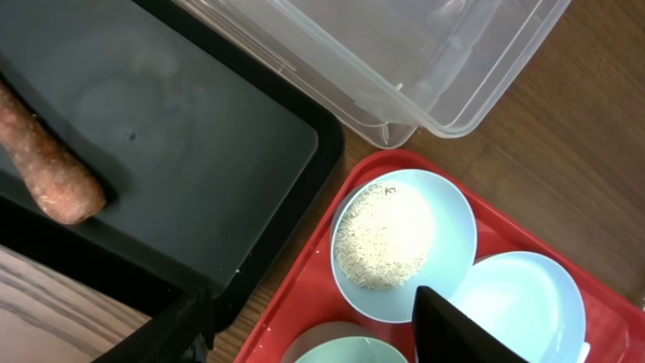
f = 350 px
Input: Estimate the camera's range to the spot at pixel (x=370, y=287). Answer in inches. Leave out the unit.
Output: 12.0
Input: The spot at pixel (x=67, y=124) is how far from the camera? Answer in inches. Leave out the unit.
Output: 9.5
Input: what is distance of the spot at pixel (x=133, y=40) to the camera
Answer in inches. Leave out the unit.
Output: 9.6
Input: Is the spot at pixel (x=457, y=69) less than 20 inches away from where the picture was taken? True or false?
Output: True
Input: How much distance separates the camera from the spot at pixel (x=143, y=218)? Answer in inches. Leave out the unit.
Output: 10.3
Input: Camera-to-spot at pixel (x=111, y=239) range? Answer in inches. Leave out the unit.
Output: 10.2
